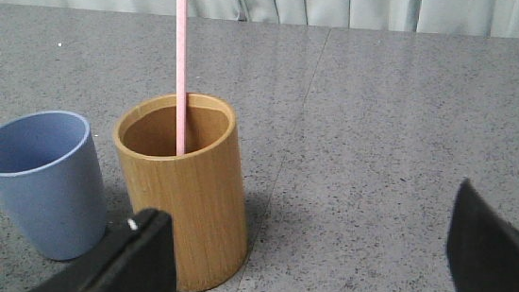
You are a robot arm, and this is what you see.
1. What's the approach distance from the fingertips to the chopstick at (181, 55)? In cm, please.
Close to 22.6 cm.
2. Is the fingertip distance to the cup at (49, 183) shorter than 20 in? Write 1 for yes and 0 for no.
1
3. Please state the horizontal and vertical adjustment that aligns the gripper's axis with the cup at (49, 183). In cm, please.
It's 18.1 cm left and 9.3 cm down.
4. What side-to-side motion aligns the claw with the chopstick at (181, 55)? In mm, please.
88 mm left, approximately.
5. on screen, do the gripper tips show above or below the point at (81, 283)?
The gripper tips appear above the point at (81, 283) in the photo.
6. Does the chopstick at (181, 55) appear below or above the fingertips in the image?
The chopstick at (181, 55) appears above the fingertips in the image.
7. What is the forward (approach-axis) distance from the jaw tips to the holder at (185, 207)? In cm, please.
Roughly 17.0 cm ahead of the tips.
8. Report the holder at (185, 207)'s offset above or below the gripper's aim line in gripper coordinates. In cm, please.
Go 9.8 cm down.
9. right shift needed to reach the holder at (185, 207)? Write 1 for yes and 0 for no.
0
